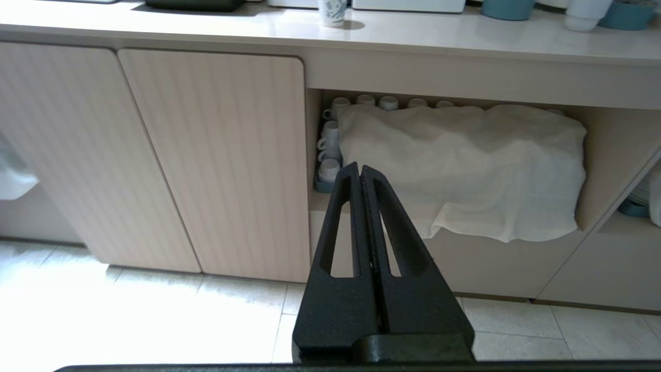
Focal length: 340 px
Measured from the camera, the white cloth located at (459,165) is 938 mm away.
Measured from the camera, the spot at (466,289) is 1187 mm away.
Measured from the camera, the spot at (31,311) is 1156 mm away.
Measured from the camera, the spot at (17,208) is 1264 mm away.
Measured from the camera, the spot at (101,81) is 755 mm away.
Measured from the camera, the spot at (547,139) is 934 mm away.
